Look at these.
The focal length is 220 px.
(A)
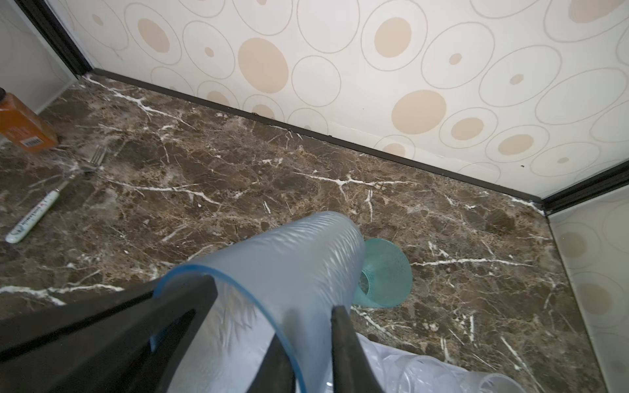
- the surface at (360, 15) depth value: 0.350 m
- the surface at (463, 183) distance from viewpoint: 0.528 m
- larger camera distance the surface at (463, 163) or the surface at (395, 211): the surface at (463, 163)
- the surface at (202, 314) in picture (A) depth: 0.113 m
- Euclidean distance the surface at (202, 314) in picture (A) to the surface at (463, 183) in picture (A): 0.594 m
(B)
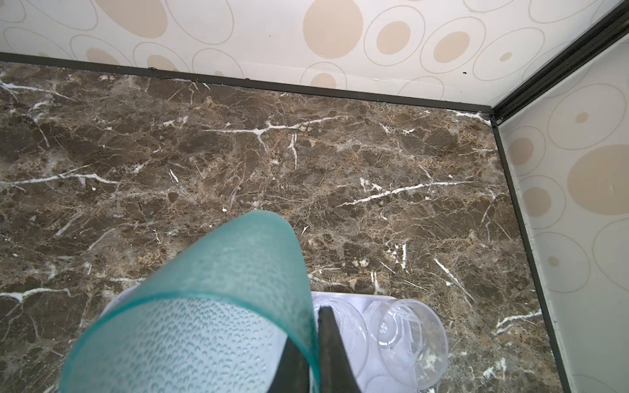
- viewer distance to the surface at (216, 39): 0.407 m
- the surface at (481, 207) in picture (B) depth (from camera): 0.417 m
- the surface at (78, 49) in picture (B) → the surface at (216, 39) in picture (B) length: 0.280 m
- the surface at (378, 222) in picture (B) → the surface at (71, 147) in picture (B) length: 0.533 m
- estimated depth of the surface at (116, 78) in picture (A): 0.502 m
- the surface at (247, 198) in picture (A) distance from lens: 0.418 m
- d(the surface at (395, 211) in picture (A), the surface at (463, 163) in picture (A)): 0.240 m
